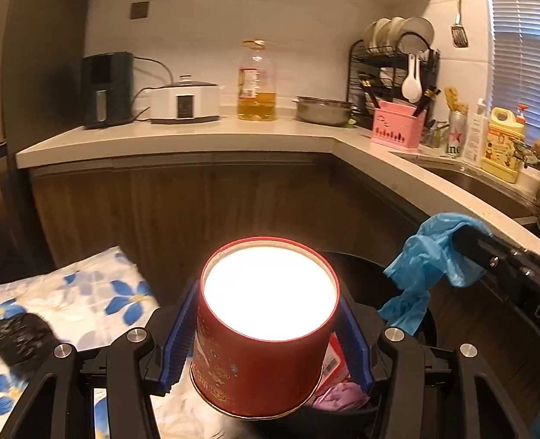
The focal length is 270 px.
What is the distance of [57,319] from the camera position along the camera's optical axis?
27.1cm

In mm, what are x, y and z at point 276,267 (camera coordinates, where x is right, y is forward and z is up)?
(3, 104, -19)

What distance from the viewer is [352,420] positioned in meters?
0.155

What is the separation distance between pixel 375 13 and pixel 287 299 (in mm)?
1585

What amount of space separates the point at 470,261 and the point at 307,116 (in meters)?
1.040

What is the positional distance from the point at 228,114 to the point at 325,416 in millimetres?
1150

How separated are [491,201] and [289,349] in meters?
0.844

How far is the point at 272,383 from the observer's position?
0.306 feet

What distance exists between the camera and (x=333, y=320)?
3.59 inches

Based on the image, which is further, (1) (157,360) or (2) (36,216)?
(2) (36,216)

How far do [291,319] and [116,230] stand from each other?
799 mm

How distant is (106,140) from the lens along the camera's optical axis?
23.46 inches

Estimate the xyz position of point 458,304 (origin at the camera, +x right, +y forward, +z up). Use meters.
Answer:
(0.308, 0.341, -0.137)

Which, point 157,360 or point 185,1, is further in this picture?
point 185,1

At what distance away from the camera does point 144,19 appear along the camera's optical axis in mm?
859

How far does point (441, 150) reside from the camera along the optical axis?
86.9 centimetres

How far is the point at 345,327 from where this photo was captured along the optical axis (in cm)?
9.0

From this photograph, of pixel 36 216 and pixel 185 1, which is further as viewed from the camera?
pixel 185 1

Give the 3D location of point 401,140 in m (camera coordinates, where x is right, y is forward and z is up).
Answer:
(0.379, 0.683, 0.228)

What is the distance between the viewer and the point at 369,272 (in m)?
0.332

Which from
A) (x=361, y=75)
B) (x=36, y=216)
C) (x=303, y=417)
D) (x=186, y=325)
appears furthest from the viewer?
(x=361, y=75)

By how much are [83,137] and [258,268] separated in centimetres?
84.0

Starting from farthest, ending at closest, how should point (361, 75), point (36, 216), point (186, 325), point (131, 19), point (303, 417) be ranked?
point (361, 75) → point (131, 19) → point (36, 216) → point (303, 417) → point (186, 325)
